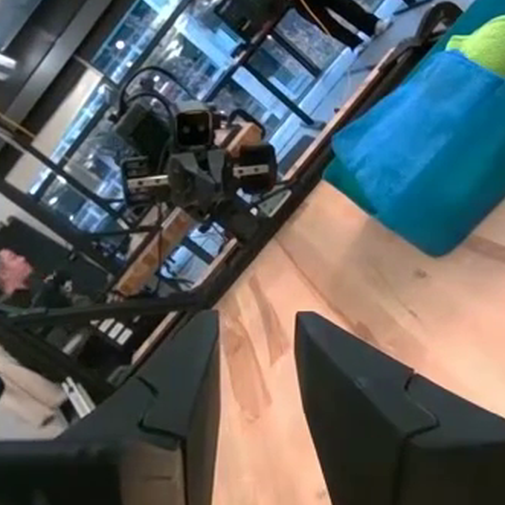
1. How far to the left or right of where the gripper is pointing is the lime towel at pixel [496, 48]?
20.7 cm to the right.
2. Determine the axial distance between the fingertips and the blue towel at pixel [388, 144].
36.0 cm.
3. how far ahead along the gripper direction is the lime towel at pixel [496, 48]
32.8 cm.
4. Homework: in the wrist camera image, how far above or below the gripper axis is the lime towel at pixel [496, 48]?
6.6 cm up.
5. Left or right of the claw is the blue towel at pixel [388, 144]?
Right.
